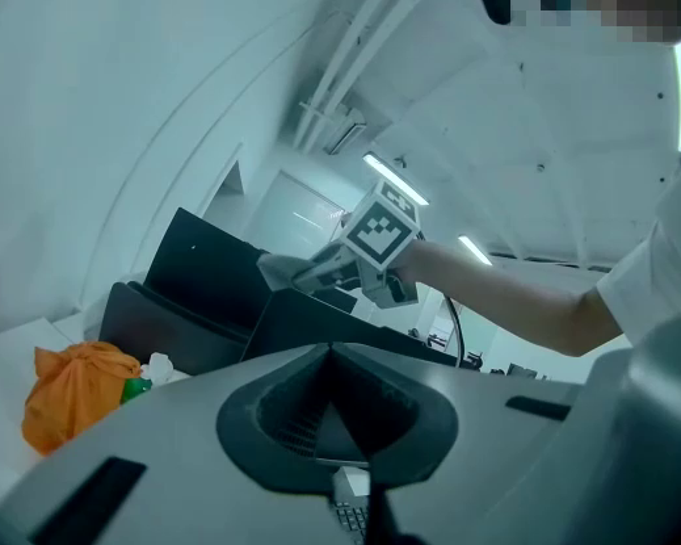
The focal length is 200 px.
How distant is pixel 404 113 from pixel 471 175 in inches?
59.32

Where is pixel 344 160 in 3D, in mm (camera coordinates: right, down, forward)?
(83, -1853, 2988)

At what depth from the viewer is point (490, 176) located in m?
2.514

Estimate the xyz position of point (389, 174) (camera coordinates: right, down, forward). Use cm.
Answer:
(66.1, -129.5, 240.7)

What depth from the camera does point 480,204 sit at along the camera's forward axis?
2868mm

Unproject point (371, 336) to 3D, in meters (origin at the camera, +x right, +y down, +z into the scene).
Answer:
(0.059, 0.121, 0.368)

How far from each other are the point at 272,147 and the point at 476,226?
4.389m

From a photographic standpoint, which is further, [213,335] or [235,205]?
[235,205]

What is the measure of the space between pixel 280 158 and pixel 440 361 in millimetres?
3046

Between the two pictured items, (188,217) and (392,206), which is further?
(188,217)

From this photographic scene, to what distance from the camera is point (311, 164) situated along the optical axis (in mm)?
2771

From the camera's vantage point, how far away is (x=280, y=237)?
272.2cm

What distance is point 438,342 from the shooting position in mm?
4368

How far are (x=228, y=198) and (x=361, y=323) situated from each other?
2713 millimetres

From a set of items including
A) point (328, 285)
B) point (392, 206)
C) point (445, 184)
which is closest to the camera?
point (392, 206)

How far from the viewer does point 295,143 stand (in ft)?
8.166

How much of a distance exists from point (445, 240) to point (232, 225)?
406.8 cm

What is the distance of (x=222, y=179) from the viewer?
4.097 ft

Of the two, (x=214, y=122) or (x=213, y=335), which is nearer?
(x=213, y=335)

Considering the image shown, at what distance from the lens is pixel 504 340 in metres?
3.697

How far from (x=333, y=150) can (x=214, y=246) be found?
2924mm

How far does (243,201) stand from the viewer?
2413 millimetres

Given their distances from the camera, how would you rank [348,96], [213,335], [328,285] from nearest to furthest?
[328,285]
[213,335]
[348,96]
